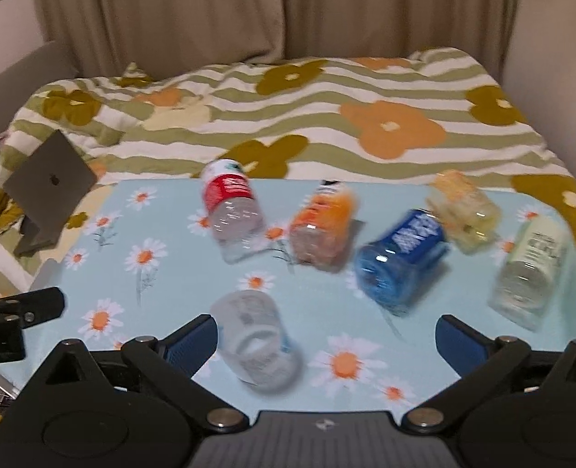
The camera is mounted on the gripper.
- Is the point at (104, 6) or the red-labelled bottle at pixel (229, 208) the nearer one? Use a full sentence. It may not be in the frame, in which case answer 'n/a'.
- Of the point at (104, 6) and the red-labelled bottle at pixel (229, 208), the shallower in depth is the red-labelled bottle at pixel (229, 208).
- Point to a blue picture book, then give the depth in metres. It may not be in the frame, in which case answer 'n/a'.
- n/a
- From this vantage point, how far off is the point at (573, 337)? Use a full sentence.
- From the lens, the point at (573, 337) is about 0.236 m away.
